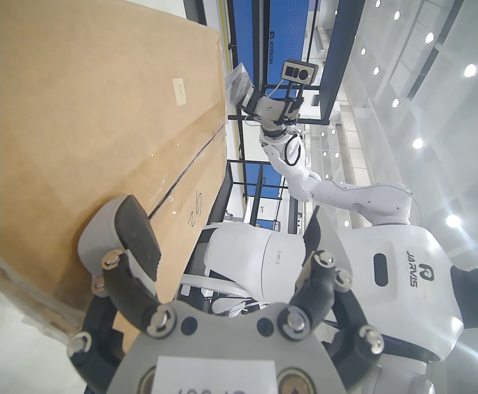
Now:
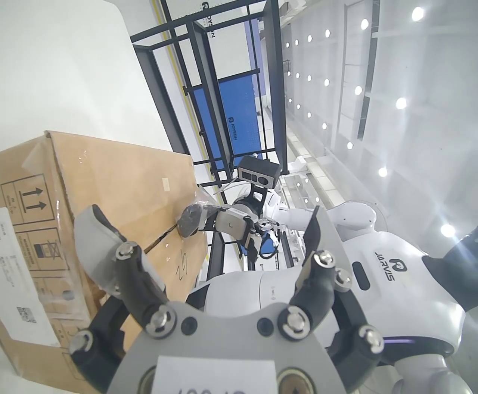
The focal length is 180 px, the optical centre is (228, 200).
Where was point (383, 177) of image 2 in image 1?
[415, 149]
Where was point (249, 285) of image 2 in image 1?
[255, 242]
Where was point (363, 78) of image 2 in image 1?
[439, 25]
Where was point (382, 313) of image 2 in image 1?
[390, 313]
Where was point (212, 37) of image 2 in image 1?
out of view
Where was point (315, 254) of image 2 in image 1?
on the gripper
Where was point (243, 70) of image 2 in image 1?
out of view
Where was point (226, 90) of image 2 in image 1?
out of view
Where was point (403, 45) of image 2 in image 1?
out of view
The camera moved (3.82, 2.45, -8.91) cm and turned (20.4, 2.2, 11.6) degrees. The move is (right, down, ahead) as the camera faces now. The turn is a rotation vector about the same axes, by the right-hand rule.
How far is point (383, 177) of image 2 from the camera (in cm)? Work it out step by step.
Match in image 1: (415, 149)
Lens distortion: too large to triangulate
Depth ~ 486.5 cm
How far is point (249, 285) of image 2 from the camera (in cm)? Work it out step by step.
Match in image 1: (255, 242)
Lens distortion: small
With the camera's turn undone = (255, 242) rotated by (-20.4, -2.2, -11.6) degrees = (268, 311)
Parallax in y = 311 - 285 = 26 px
Pixels from centre = 311 - 200 = 111 px
Depth = (focal length * move down - pixels from centre * move ahead) / parallax = (180 * 2.45 - 111 * (-8.91)) / 26 = (441 - (-989.01)) / 26 = 1430.01 / 26 = 55.0 cm
